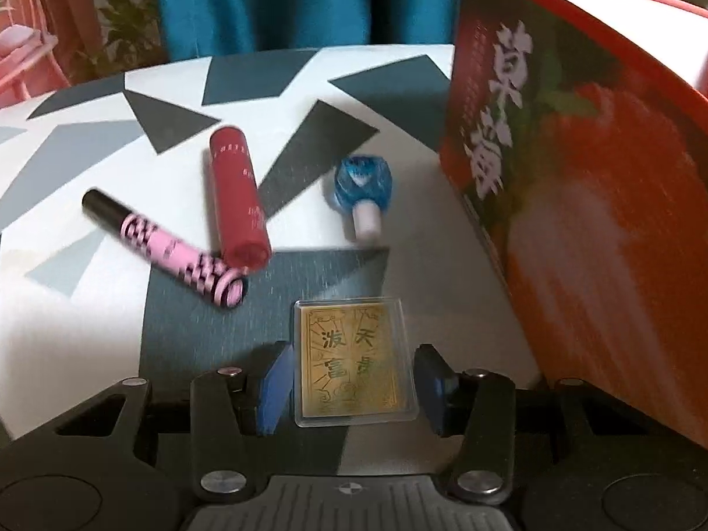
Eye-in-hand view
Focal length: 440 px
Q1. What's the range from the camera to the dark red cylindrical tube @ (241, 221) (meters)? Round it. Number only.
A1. 0.20

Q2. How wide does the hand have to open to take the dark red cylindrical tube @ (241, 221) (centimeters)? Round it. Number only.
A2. 2

